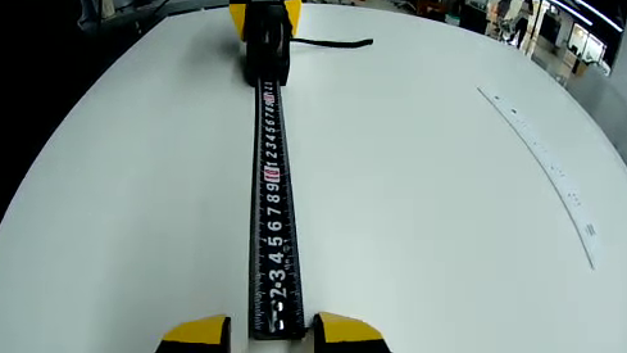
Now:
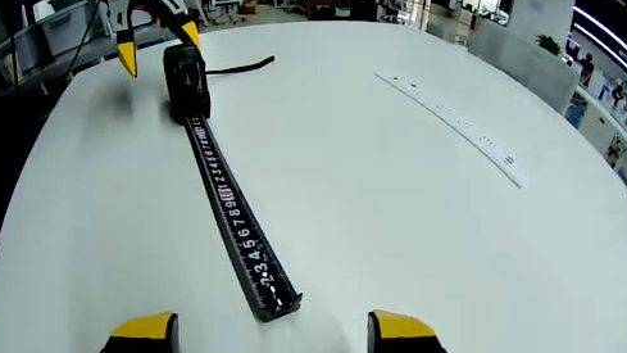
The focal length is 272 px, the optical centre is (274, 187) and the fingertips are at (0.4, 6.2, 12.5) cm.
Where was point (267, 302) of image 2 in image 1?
[265, 320]
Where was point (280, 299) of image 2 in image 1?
[283, 321]
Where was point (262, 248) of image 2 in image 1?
[287, 251]
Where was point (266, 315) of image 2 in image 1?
[258, 334]
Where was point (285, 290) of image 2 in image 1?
[293, 313]
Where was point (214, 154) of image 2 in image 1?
[276, 125]
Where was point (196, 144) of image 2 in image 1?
[260, 110]
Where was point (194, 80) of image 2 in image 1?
[274, 40]
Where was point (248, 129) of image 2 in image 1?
[323, 107]
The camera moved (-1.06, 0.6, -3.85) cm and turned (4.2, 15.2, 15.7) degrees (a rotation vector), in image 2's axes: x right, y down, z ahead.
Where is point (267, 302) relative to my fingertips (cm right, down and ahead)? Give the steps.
Same point in image 1: (265, 320)
Lens distortion: small
Without the rotation = (265, 320) rotated by (-4.2, -15.2, -15.7) degrees = (232, 357)
Parallax in y = 357 − 302 = 55 px
Pixels from centre = 357 − 187 = 170 px
Depth = (focal length × move down − pixels from centre × move ahead) ÷ parallax = (272 × 0.6 − 170 × (-3.85)) ÷ 55 = (163.2 − (-654.5)) ÷ 55 = 817.7 ÷ 55 = 14.9 cm
Right of the camera ≈ -0.4 cm
Down from the camera ≈ 6.7 cm
From the fingertips = (right, down, depth) − fingertips = (-0.4, 6.7, 14.9) − (0.4, 6.2, 12.5) = (-0.8, 0.5, 2.4) cm
Would closing now pinch that exact spot? no
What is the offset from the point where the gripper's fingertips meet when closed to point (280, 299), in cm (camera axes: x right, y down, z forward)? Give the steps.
Same point in image 1: (283, 321)
Lens distortion: small
Without the rotation = (283, 321) rotated by (-4.2, -15.2, -15.7) degrees = (251, 350)
Parallax in y = 350 − 299 = 51 px
Pixels from centre = 350 − 187 = 163 px
Depth = (focal length × move down − pixels from centre × move ahead) ÷ parallax = (272 × 0.6 − 163 × (-3.85)) ÷ 51 = (163.2 − (-627.55)) ÷ 51 = 790.75 ÷ 51 = 15.5 cm
Right of the camera ≈ 0.3 cm
Down from the camera ≈ 6.8 cm
From the fingertips = (right, down, depth) − fingertips = (0.3, 6.8, 15.5) − (0.4, 6.2, 12.5) = (-0.1, 0.6, 3.0) cm
Would closing now pinch that exact spot? no
